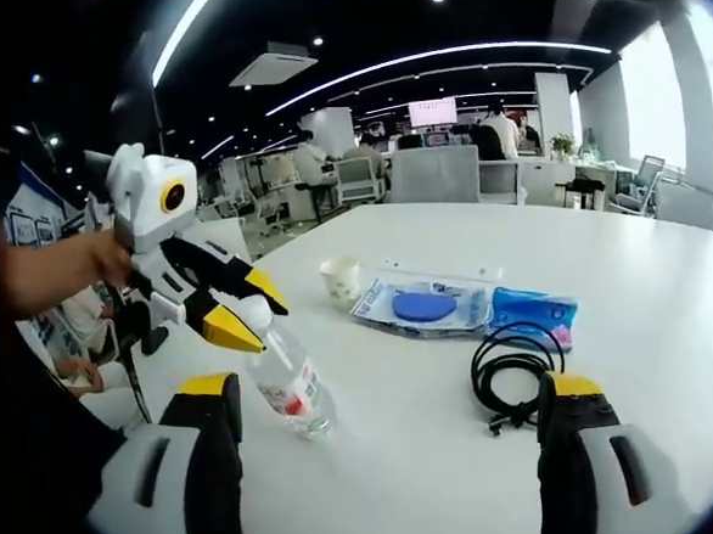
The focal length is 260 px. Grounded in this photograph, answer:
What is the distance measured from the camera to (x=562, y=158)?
2.239 m

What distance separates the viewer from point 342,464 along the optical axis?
0.219 meters

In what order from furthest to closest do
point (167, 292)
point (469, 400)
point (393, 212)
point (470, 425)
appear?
point (393, 212)
point (469, 400)
point (470, 425)
point (167, 292)

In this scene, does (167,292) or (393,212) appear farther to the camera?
(393,212)

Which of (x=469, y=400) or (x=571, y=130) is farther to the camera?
(x=571, y=130)

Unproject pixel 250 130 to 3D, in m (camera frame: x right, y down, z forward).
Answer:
(-2.779, -3.385, 5.463)

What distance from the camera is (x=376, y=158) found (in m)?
2.865

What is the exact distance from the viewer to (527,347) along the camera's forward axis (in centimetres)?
28.9

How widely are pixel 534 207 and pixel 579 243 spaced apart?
0.381 metres

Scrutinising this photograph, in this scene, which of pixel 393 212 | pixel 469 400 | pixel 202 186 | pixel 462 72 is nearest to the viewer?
pixel 469 400

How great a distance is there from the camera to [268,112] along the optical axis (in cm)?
479.4

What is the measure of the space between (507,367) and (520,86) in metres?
6.453

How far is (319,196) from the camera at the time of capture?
4.022m

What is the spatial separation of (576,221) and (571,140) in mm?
2994

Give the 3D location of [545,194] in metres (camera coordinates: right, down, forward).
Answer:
(2.243, -0.884, 2.392)

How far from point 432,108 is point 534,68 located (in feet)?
10.238

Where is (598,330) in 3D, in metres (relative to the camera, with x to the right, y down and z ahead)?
(0.373, 0.104, 0.261)

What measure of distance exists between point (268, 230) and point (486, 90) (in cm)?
561.7

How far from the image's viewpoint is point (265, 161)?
5.343 m

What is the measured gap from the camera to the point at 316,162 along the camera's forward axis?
3.654 m

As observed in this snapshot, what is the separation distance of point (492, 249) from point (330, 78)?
478.8cm

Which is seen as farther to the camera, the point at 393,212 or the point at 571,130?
the point at 571,130

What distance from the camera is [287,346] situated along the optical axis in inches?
8.22
